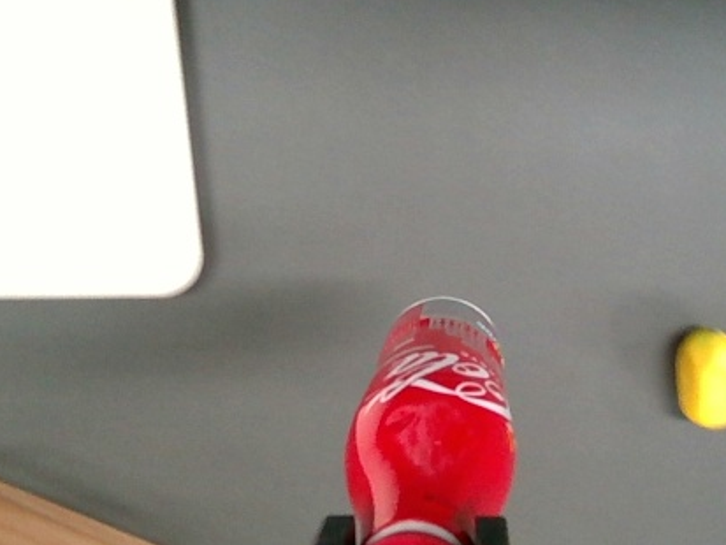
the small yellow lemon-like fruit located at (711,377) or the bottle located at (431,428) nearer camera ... the bottle
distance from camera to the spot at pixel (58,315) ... 21.3 inches
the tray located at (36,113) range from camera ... 19.6 inches
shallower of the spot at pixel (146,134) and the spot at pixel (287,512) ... the spot at pixel (146,134)
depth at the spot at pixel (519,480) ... 22.0 inches
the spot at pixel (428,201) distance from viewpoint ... 19.6 inches
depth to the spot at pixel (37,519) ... 22.1 inches
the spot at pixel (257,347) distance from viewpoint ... 21.2 inches
